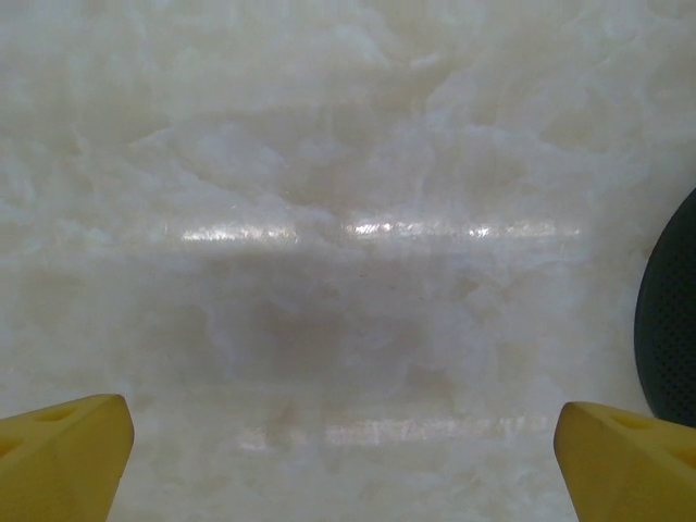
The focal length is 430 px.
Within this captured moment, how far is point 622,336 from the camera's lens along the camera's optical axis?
219 millimetres

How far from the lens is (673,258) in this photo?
20.9 centimetres

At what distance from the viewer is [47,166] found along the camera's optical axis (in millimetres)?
195

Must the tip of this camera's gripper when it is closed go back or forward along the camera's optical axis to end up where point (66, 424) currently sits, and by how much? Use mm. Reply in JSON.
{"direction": "back", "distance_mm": 17}

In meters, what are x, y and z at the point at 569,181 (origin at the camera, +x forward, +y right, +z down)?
(0.207, 0.111, -0.041)

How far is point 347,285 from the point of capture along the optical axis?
0.209 meters

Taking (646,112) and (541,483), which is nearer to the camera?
(646,112)

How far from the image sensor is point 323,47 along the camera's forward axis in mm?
193

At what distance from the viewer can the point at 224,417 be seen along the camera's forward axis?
216 millimetres

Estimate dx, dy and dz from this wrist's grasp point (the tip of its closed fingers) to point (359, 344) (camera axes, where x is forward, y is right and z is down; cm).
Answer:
(12.0, 0.8, 0.5)

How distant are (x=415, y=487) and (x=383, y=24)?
0.758 feet

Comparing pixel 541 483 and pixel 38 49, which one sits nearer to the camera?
pixel 38 49

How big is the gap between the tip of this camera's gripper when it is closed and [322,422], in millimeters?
134

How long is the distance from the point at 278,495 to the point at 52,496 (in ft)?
0.568

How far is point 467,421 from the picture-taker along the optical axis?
0.728ft

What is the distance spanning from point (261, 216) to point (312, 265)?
0.110 feet

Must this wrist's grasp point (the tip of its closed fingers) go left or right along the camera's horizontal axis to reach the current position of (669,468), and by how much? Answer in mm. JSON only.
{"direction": "right", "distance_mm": 50}

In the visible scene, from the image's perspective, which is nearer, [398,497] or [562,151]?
[562,151]

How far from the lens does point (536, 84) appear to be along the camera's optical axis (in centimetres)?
20.0

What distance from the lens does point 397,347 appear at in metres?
0.215

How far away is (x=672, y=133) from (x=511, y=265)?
101 millimetres

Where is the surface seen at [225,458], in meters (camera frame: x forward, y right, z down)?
(0.219, -0.059, 0.100)

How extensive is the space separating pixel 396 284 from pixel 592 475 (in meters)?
0.133

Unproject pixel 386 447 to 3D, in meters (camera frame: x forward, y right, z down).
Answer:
(0.222, 0.024, 0.095)
